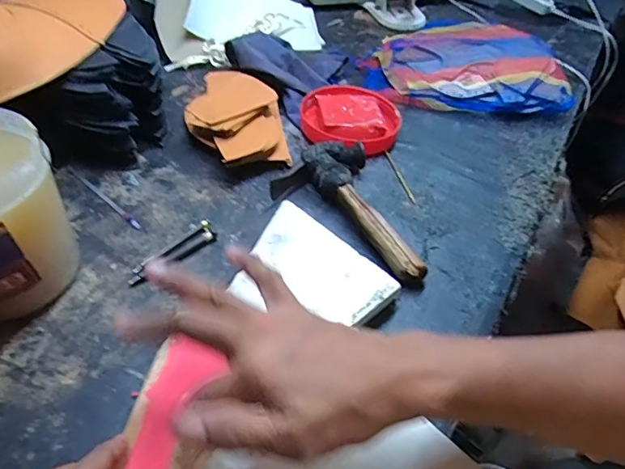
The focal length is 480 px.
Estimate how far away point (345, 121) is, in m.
0.576
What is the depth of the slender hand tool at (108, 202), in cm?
49.1
